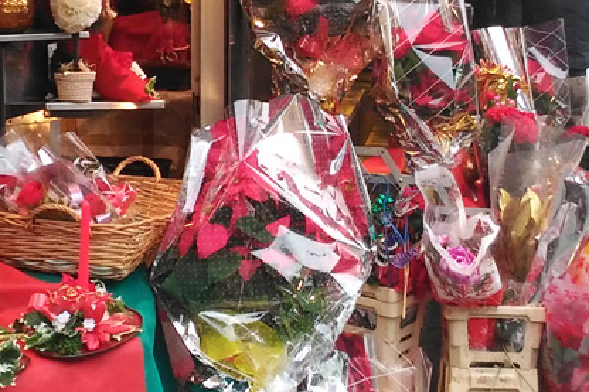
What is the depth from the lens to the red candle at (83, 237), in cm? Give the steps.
Edge pixels: (84, 199), (83, 286)
Actual size parallel to the image plane ~ 22.4 cm
Apparent size = sqrt((84 - 83)**2 + (286 - 199)**2) = 87 px
Focal length ~ 910 px
Distance = focal length * actual size / apparent size = 910 * 22.4 / 87 = 234.3 cm
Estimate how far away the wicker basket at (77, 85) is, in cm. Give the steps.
Edge pixels: (54, 79), (95, 79)
Actual size parallel to the image plane ~ 13.4 cm
Apparent size = 95 - 54 = 41 px
Distance = focal length * actual size / apparent size = 910 * 13.4 / 41 = 297.4 cm
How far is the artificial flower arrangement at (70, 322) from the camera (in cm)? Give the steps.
Edge pixels: (15, 322), (142, 322)
Actual size parallel to the image plane ~ 30.8 cm
Apparent size = 142 - 15 = 127 px
Distance = focal length * actual size / apparent size = 910 * 30.8 / 127 = 220.7 cm
